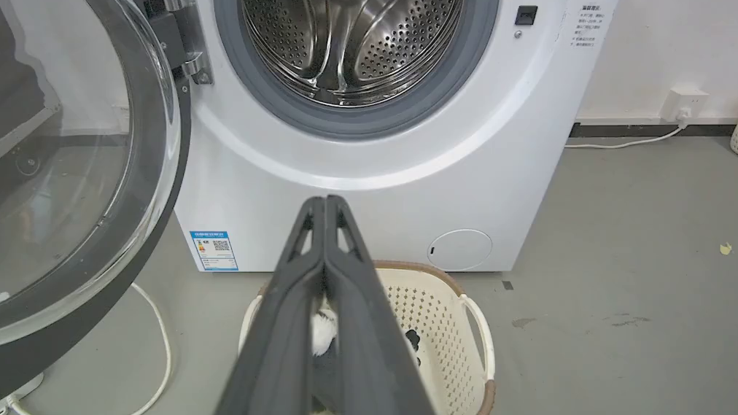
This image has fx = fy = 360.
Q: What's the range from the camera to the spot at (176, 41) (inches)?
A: 14.9
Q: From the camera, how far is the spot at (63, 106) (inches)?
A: 11.6
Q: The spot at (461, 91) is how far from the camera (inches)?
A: 19.2
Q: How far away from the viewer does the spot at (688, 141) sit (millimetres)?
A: 1140
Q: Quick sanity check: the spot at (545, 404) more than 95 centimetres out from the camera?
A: no
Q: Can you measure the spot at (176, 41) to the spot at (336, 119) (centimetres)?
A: 22.9
